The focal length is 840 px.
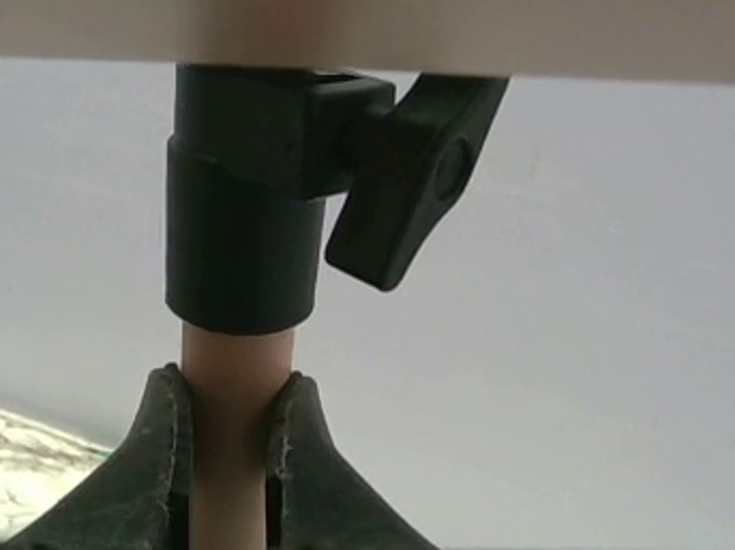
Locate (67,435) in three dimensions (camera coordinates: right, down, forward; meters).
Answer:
(-0.278, 0.149, 0.752)

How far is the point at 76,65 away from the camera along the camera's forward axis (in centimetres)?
64.0

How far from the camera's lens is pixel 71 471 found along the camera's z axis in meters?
0.70

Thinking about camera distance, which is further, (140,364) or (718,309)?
(140,364)

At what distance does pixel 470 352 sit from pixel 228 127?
1.611 feet

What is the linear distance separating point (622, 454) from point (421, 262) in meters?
0.19

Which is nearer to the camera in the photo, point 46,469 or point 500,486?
point 500,486

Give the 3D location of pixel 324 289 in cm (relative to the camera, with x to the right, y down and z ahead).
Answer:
(-3.3, 1.1, 62.2)

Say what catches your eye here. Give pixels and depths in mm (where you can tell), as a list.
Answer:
- pink pole (230, 411): 132 mm
- black clamp knob (416, 176)

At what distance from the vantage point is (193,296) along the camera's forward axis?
0.13 m

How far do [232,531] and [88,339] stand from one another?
2.061 ft

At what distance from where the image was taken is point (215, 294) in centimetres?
12.6

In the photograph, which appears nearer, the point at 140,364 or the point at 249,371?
the point at 249,371

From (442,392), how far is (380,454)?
7.7 cm

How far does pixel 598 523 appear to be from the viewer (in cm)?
59.7

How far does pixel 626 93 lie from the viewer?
0.51m

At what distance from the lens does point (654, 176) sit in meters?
0.52

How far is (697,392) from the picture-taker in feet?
1.79
